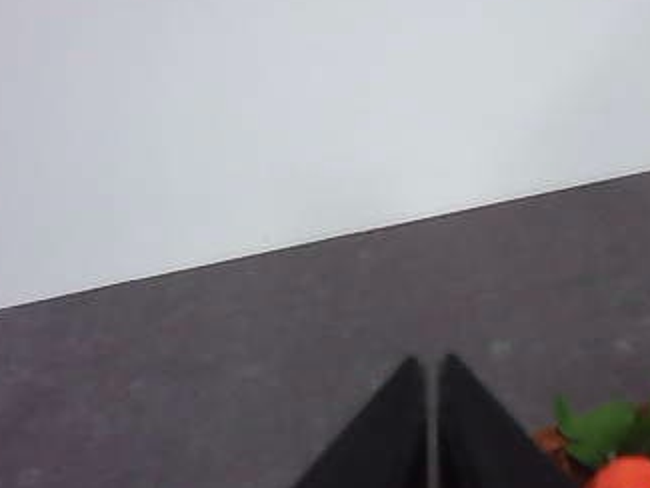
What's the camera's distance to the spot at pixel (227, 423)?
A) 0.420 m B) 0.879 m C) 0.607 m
C

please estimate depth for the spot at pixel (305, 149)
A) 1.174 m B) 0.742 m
B

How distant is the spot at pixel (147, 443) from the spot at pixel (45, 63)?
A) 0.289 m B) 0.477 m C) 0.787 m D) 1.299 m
A

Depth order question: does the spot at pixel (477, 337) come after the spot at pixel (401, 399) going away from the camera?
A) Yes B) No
A

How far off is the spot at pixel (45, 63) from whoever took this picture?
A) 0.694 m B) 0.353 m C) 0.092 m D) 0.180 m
A

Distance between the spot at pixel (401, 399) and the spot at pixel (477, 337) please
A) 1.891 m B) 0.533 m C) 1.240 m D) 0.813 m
B

